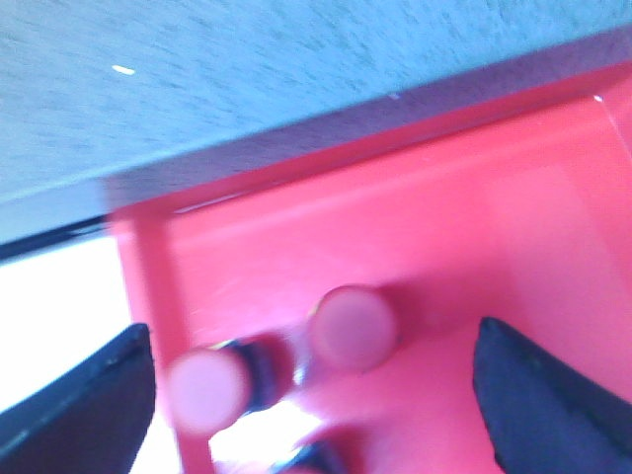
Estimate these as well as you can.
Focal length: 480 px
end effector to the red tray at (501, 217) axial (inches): 6.9
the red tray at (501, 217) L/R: right
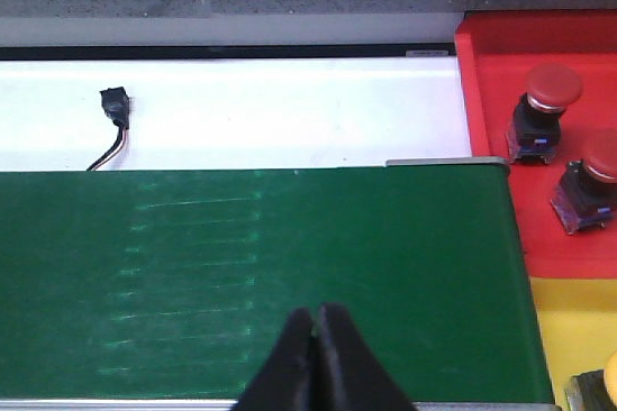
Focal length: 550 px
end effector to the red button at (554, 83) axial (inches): 11.2
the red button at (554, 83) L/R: right
